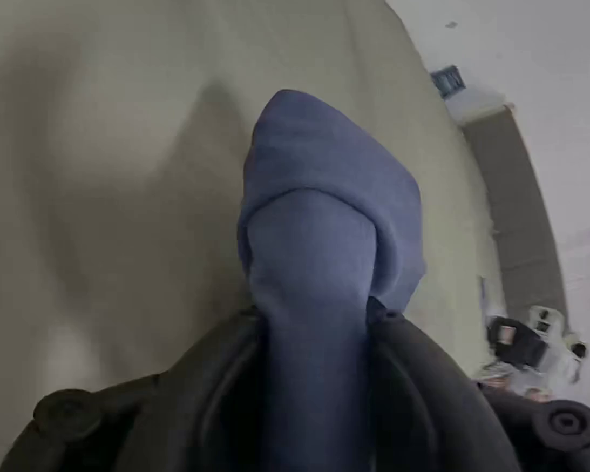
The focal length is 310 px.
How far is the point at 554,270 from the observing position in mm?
953

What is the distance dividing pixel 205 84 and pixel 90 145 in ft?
0.271

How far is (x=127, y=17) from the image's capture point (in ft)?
0.397

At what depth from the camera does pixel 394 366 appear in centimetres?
7.3

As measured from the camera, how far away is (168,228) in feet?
0.459

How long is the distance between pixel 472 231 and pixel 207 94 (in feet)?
3.005

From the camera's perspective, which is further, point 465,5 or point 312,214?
point 465,5

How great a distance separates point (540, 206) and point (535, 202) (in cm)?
3.1

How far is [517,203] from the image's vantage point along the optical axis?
1.116 metres

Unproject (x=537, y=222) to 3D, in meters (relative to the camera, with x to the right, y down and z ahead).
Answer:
(1.028, -0.005, 1.041)

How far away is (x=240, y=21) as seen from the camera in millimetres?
192

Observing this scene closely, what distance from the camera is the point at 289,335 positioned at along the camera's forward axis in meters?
0.091

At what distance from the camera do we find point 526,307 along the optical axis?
999 mm

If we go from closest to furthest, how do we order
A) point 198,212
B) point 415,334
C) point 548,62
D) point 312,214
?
point 415,334 → point 312,214 → point 198,212 → point 548,62

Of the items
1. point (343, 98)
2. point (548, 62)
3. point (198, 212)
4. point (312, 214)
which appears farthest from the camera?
point (548, 62)

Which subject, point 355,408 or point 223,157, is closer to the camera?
point 355,408

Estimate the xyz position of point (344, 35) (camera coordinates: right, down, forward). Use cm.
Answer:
(6.4, -27.1, 35.0)

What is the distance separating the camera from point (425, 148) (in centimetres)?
56.3

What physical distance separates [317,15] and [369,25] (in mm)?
255

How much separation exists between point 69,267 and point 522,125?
202.2 centimetres

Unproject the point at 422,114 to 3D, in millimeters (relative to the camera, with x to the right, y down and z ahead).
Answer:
(298, -276, 632)

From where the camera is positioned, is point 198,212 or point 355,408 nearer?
point 355,408

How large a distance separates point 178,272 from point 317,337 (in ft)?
0.267
